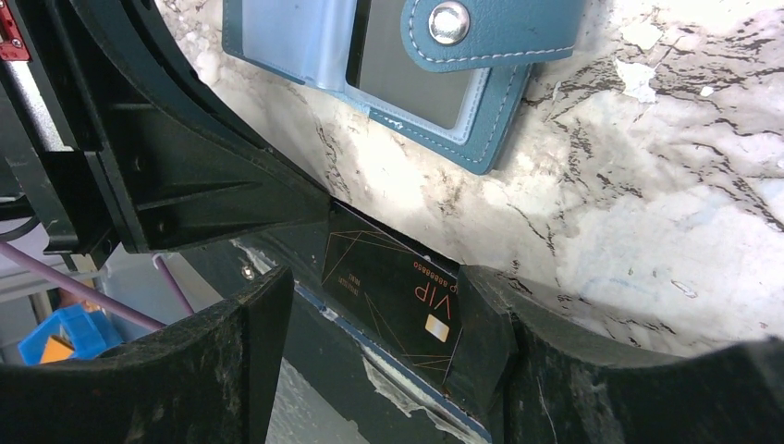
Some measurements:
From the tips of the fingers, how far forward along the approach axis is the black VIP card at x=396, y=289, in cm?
1.2 cm
